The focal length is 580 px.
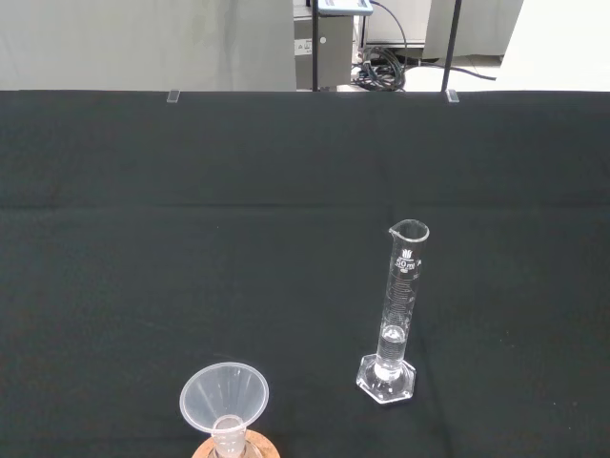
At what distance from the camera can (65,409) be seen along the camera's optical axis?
562mm

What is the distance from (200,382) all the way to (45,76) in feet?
5.885

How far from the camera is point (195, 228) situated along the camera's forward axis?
76.9cm

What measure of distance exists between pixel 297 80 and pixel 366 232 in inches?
63.25

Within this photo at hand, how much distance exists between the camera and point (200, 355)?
2.009 feet

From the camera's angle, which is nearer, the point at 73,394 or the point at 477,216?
the point at 73,394

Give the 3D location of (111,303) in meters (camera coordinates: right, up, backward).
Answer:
(-0.223, -0.084, -0.666)

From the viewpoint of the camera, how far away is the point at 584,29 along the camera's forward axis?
4.737 feet

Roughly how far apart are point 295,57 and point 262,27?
0.729 feet

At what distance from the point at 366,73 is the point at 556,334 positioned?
2.181 m

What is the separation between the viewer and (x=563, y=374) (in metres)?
0.604

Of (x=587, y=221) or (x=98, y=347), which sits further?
(x=587, y=221)

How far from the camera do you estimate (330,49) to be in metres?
2.324

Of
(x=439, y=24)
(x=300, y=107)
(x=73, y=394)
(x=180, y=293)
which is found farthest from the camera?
(x=439, y=24)

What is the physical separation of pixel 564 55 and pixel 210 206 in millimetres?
1142

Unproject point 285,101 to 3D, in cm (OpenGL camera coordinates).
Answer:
(-3.9, 22.9, -103.9)

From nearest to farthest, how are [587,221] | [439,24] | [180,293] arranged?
1. [180,293]
2. [587,221]
3. [439,24]

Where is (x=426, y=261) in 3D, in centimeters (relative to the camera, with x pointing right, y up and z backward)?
(14.9, -4.0, -72.8)

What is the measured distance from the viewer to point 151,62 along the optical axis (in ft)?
6.539

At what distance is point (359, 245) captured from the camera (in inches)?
29.48

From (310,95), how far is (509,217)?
1.433ft

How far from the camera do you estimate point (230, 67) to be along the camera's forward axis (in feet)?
6.808

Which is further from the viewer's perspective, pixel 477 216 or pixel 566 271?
pixel 477 216
